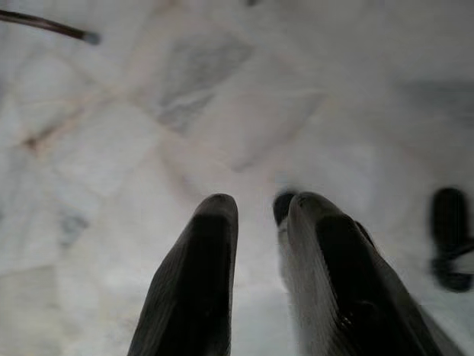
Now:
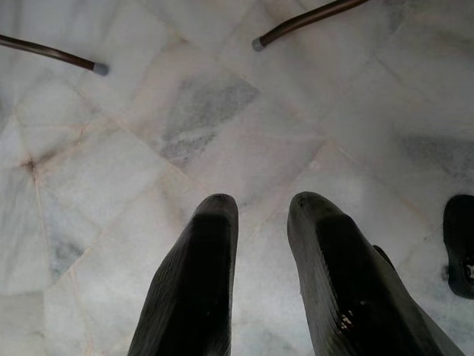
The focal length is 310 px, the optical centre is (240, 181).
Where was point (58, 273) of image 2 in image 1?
[67, 246]
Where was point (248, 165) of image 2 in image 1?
[247, 125]
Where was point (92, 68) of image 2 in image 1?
[81, 37]
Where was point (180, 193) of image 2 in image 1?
[181, 158]
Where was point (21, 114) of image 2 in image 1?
[17, 92]
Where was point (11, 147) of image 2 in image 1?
[10, 126]
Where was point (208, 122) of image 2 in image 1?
[204, 84]
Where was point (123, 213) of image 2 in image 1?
[126, 182]
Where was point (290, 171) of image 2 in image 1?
[291, 128]
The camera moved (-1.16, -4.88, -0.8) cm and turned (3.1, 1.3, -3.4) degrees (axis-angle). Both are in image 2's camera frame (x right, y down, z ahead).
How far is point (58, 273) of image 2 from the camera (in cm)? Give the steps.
Match in image 1: (67, 246)
Lens distortion: small
With the camera's turn undone = (67, 246) rotated by (-3.1, -1.3, 3.4) degrees = (51, 254)
Shift in y = 254 − 273 = -19 px
Pixels from centre = 254 − 181 = 73 px
Depth = (focal length × move down − pixels from centre × move ahead) / shift = (310 × (-4.88) − 73 × (-0.8)) / (-19) = (-1512.8 − (-58.4)) / (-19) = -1454.4 / (-19) = 76.5 cm
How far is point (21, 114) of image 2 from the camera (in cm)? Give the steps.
Match in image 1: (17, 92)
Lens distortion: small
With the camera's turn undone = (17, 92) rotated by (-3.1, -1.3, 3.4) degrees = (15, 95)
Shift in y = 95 − 114 = -19 px
Pixels from centre = 95 − 181 = -86 px
Depth = (focal length × move down − pixels from centre × move ahead) / shift = (310 × (-4.88) − (-86) × (-0.8)) / (-19) = (-1512.8 − 68.8) / (-19) = -1581.6 / (-19) = 83.2 cm
